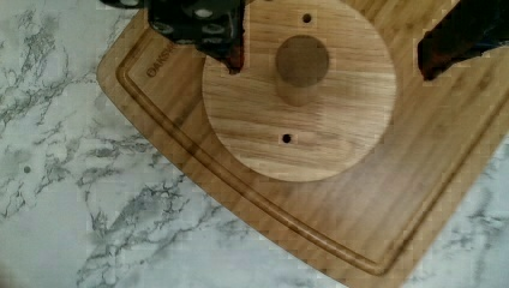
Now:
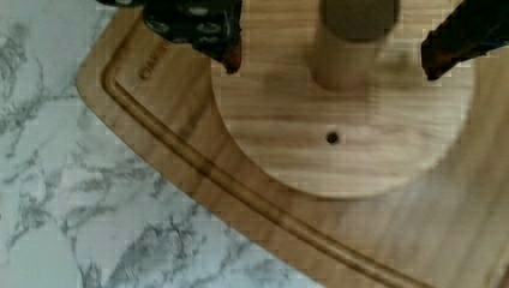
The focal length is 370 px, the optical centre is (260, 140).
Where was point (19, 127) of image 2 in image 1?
[47, 102]
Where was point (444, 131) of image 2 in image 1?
[366, 141]
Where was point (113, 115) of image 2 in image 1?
[124, 102]
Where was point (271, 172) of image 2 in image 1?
[240, 158]
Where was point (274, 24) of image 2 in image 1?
[253, 48]
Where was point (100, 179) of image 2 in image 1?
[110, 148]
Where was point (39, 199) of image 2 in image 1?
[61, 159]
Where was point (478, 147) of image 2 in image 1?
[394, 152]
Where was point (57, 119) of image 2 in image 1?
[78, 98]
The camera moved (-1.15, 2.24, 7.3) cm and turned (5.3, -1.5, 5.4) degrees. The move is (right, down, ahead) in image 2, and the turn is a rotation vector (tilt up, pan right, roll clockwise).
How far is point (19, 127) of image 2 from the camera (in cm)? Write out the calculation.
Same point in image 1: (47, 102)
Lens distortion: small
Without the rotation = (47, 102) rotated by (-5.3, 1.5, -5.4) degrees = (59, 156)
Parallax in x = 59 - 19 = 40 px
Pixels from centre = 59 - 260 = -201 px
Depth = (focal length * move right - pixels from centre * move ahead) / parallax = (370 * (-1.15) - (-201) * 7.3) / 40 = (-425.5 - (-1467.3)) / 40 = 1041.8 / 40 = 26.0 cm
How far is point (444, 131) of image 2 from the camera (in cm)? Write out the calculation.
Same point in image 1: (366, 141)
Lens distortion: small
Without the rotation = (366, 141) rotated by (-5.3, 1.5, -5.4) degrees = (378, 165)
Parallax in x = 378 - 444 = -66 px
Pixels from centre = 378 - 260 = 118 px
Depth = (focal length * move right - pixels from centre * move ahead) / parallax = (370 * (-1.15) - 118 * 7.3) / (-66) = (-425.5 - 861.4) / (-66) = -1286.9 / (-66) = 19.5 cm
